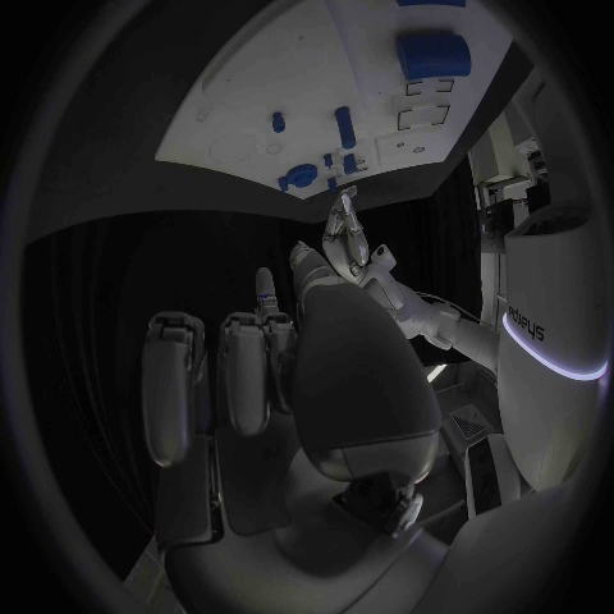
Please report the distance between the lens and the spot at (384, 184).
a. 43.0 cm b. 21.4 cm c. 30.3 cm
a
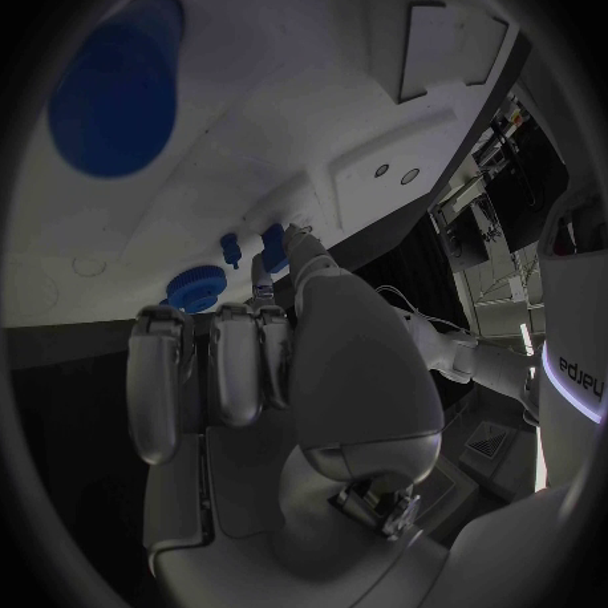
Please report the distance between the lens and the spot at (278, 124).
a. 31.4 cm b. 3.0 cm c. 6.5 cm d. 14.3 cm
c
